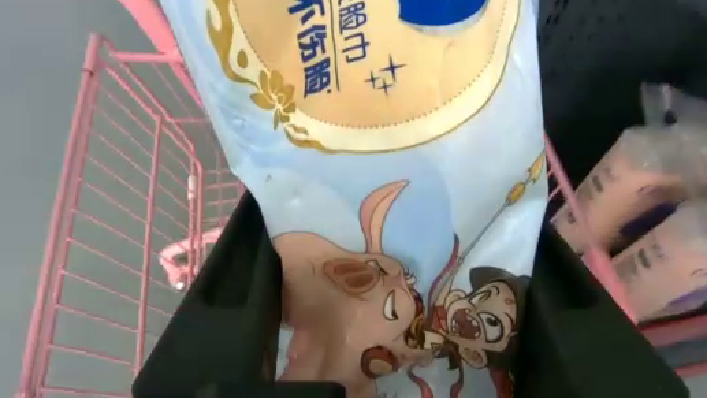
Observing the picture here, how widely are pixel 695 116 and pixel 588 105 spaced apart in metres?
0.163

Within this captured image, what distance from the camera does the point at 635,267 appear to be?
52.9 cm

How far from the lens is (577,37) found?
52.0 cm

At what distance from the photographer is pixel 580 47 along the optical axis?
21.08 inches

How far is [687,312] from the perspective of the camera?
0.575 meters

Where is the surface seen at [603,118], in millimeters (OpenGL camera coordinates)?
(361, 117, -654)

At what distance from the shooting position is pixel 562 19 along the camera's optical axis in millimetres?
490

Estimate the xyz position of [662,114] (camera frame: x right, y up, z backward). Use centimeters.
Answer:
(33.1, 9.1, -48.5)

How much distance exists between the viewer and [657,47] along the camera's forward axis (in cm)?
56.2

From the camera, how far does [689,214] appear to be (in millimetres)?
456

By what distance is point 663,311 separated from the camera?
0.541 metres

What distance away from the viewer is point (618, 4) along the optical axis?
0.490 meters

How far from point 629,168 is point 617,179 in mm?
24

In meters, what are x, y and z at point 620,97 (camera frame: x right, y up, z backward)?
(0.374, 0.142, -0.634)
